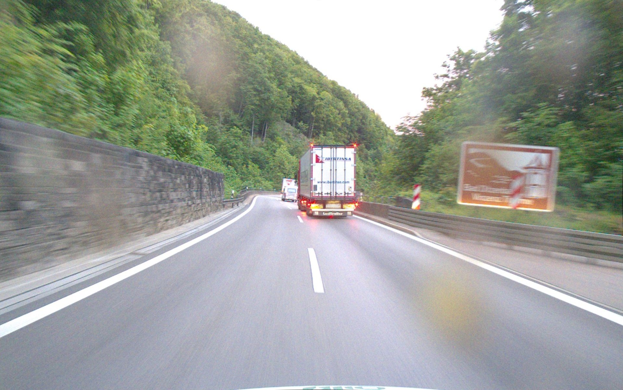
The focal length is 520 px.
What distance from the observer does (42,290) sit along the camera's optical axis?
824 cm

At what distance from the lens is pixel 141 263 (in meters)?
11.5

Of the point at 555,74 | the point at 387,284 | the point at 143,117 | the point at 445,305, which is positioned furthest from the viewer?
the point at 555,74

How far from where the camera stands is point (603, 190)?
24312 mm

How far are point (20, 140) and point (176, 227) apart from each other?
11.6 m

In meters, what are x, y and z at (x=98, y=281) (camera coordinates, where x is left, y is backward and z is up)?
(3.80, -9.12, -1.48)

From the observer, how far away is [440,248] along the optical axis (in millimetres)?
14725

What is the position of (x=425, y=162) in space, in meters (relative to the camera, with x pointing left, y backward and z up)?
(-7.97, -38.24, 2.05)

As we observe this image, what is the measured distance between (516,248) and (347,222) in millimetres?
10915

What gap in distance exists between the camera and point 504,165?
67.8 ft

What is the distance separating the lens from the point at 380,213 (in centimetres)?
3020

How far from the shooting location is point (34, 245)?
934cm

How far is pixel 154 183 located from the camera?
17500 mm

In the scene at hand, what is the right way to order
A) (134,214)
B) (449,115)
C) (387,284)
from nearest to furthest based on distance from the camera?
(387,284) < (134,214) < (449,115)

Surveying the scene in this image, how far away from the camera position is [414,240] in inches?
672

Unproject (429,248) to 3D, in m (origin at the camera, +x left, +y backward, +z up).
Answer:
(-3.17, -14.73, -1.51)

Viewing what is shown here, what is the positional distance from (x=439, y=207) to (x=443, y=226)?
5.56 feet

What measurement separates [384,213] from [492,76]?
64.2 feet

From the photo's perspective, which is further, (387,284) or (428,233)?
(428,233)

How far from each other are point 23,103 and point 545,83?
37217 mm

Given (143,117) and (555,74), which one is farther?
(555,74)

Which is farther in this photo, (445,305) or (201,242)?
(201,242)

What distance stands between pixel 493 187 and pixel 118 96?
56.1 ft
